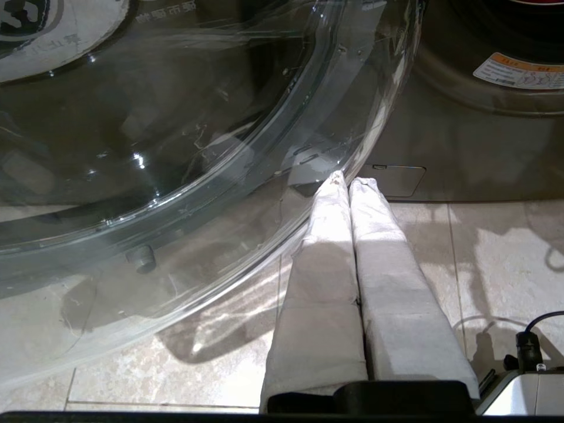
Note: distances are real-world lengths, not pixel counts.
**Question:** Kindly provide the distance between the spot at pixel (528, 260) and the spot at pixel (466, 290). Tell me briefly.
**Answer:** Looks like 14.4 cm.

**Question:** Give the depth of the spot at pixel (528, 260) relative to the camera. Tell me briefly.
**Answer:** Depth: 70.6 cm.

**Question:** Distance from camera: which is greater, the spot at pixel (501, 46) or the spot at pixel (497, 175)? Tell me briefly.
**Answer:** The spot at pixel (497, 175) is the more distant one.

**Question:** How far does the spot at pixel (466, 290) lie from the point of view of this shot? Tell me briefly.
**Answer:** The camera is 69.0 cm from the spot at pixel (466, 290).

